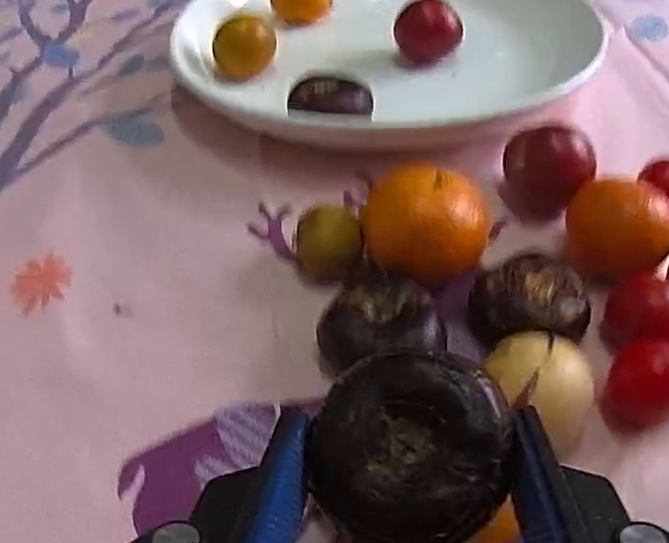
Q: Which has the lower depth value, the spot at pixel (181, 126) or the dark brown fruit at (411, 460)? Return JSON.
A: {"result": "dark brown fruit at (411, 460)"}
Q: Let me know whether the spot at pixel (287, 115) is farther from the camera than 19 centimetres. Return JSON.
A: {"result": true}
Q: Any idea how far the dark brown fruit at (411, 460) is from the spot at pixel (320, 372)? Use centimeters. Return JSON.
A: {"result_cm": 10.9}
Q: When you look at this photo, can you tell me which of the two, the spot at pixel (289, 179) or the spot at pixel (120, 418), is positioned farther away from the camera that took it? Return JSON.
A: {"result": "spot at pixel (289, 179)"}
